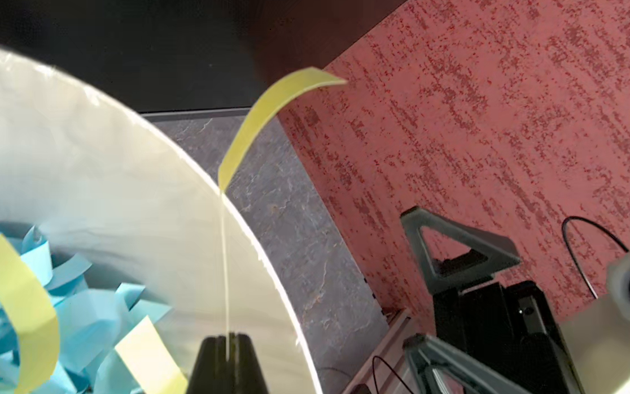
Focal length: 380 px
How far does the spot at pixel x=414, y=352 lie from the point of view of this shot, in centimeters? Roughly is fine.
22 centimeters
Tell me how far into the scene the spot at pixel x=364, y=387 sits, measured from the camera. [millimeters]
638 millimeters
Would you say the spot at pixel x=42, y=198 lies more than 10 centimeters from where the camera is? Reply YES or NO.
YES
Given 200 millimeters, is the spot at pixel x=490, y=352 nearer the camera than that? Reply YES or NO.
NO
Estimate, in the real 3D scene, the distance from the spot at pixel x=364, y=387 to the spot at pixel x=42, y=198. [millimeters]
565 millimeters
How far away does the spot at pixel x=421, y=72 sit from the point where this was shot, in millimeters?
699 millimeters
